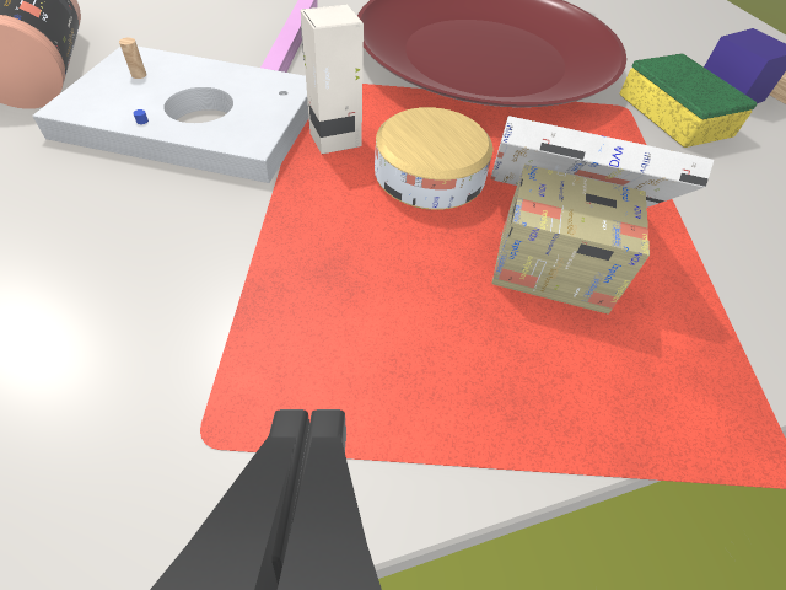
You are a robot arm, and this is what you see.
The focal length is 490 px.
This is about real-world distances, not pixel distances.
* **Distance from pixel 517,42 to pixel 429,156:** 280 mm
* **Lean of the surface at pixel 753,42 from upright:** 90 degrees
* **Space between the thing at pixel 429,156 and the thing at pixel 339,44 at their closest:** 21 mm
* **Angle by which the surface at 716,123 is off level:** 88 degrees
